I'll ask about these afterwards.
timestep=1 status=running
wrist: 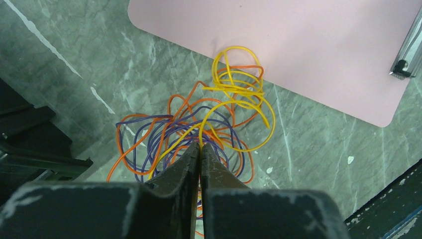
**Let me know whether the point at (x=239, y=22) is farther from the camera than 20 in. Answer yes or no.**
No.

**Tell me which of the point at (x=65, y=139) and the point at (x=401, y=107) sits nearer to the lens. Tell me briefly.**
the point at (x=65, y=139)

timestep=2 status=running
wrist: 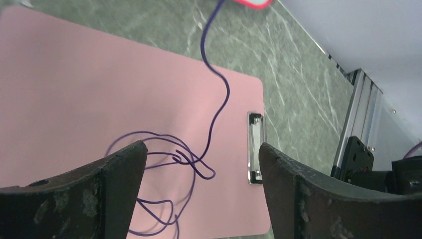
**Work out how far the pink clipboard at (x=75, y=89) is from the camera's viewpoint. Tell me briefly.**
8.3 in, roughly.

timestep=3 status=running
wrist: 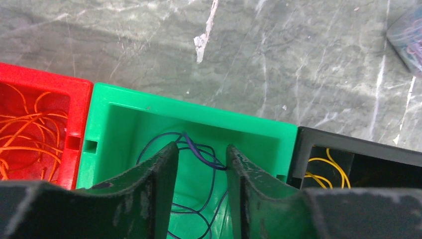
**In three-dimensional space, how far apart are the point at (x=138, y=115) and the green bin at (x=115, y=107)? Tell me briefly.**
roughly 2.6 in

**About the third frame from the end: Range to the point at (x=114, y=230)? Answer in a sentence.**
The camera is 1.2 in from the point at (x=114, y=230).

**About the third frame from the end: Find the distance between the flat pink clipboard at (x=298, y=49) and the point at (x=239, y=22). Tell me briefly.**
Roughly 2.6 in in a straight line.

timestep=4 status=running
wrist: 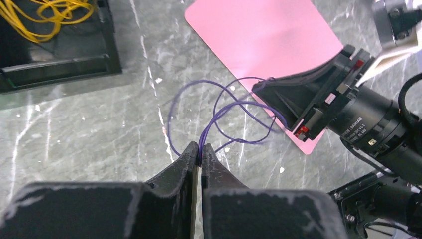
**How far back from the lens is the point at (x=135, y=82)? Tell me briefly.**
About 11.3 in from the camera.

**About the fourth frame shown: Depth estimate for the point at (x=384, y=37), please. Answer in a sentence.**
It's about 6.8 in away.

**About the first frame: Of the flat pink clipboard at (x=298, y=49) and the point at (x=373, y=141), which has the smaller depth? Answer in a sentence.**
The flat pink clipboard at (x=298, y=49) is nearer.

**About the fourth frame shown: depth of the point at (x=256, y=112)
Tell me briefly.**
Roughly 13.6 in.

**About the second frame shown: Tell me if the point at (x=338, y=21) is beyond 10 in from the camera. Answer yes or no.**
Yes.

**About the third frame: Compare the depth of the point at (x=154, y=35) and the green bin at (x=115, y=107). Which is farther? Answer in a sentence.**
The point at (x=154, y=35) is more distant.

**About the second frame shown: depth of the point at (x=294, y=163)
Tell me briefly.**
About 4.1 in.

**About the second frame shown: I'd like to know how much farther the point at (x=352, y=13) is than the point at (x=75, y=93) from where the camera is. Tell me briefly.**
About 8.5 in further away.

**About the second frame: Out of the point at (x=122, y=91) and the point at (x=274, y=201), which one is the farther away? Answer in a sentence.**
The point at (x=122, y=91) is further.

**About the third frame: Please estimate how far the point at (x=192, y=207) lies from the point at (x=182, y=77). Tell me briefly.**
~4.8 in

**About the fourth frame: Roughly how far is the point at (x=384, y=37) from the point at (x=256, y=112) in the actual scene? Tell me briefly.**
Straight line: 7.6 in.

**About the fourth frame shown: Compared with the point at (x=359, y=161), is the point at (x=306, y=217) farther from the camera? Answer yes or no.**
No.

